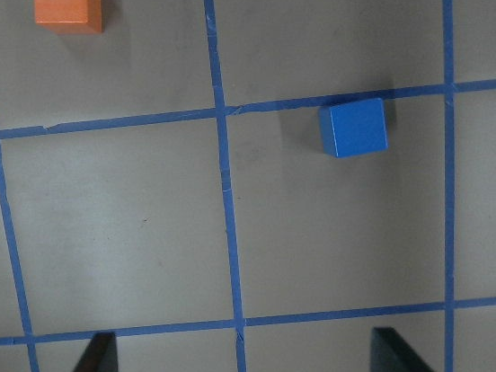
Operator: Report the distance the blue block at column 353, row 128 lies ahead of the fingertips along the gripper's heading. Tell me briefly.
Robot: Around 0.238 m forward.
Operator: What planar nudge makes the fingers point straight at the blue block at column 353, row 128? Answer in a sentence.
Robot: Shift it 0.121 m to the right and 0.093 m up.
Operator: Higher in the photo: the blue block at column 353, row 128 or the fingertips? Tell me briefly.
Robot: The blue block at column 353, row 128 is higher in the photo.
